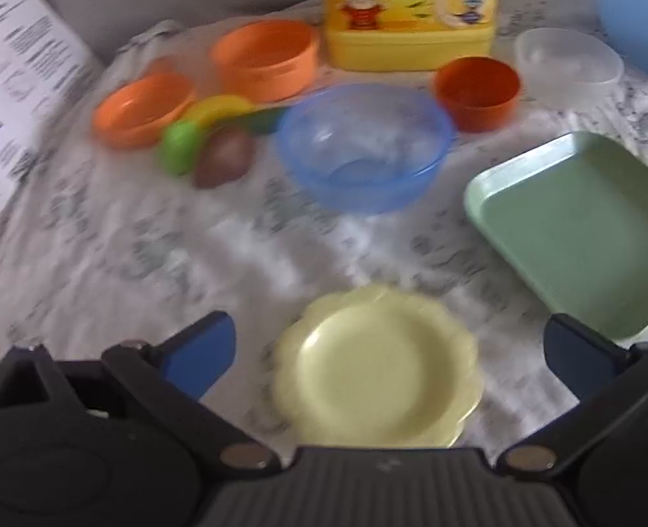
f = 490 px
Question: What's the distance from my viewpoint to the spot at x=375, y=117? Answer in centimeters.
Answer: Roughly 32.9 cm

Question: Who's closer to the camera, the spot at x=420, y=444 or the spot at x=450, y=246?
Answer: The spot at x=420, y=444

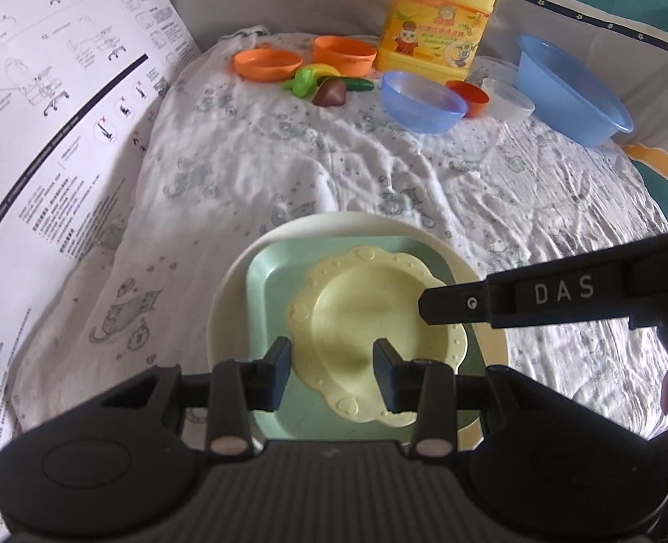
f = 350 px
Question: What's the distance from my viewpoint to the spot at x=241, y=390? Answer in centimeters.
Answer: Roughly 8.5 cm

Question: Who's closer to the camera, the spot at x=405, y=57 or the spot at x=474, y=349?
Answer: The spot at x=474, y=349

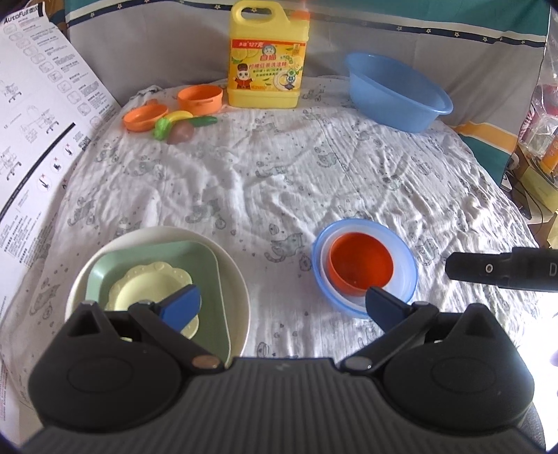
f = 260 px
Question: What's the distance from my viewpoint to the spot at x=114, y=331? Answer in centimeters.
Answer: Roughly 6.6 cm

Question: Who's closer to the camera, the spot at x=74, y=171 or the spot at x=109, y=277?
Answer: The spot at x=109, y=277

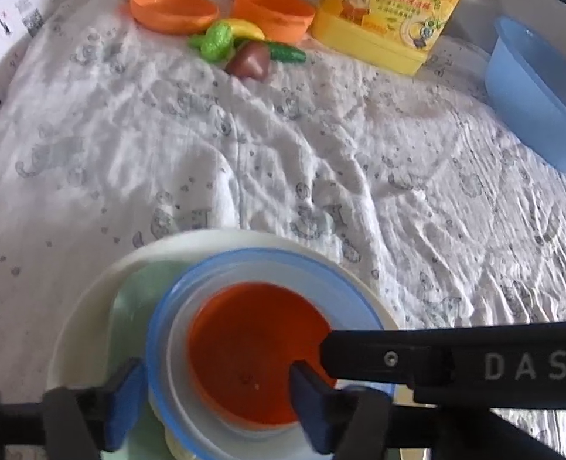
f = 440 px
Question: What's the distance from my viewpoint to the spot at x=289, y=149? Answer in centimeters.
Answer: Roughly 33.3 cm

Question: Who's closer to the camera, the spot at x=242, y=399 or the spot at x=514, y=320?
Answer: The spot at x=242, y=399

